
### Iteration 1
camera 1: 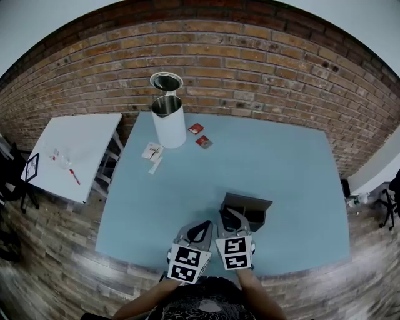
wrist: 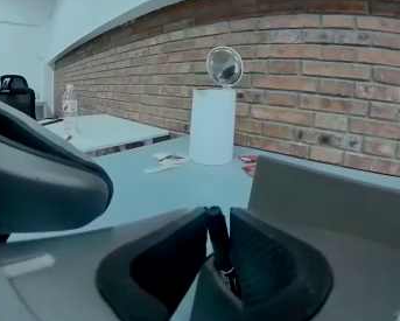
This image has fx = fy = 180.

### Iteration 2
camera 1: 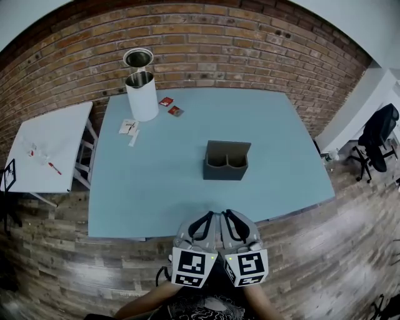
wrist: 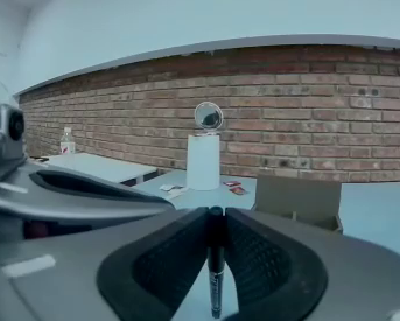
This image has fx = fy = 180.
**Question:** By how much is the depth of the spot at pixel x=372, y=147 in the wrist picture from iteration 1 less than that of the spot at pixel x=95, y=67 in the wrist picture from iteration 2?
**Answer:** 24.9 inches

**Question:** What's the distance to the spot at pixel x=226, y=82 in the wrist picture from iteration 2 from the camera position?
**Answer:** around 32.2 inches

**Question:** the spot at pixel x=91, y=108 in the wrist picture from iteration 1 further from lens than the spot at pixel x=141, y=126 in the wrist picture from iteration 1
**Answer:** yes

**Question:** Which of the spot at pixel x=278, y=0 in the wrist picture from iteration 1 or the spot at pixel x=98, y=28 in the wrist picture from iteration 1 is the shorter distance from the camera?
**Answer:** the spot at pixel x=278, y=0 in the wrist picture from iteration 1

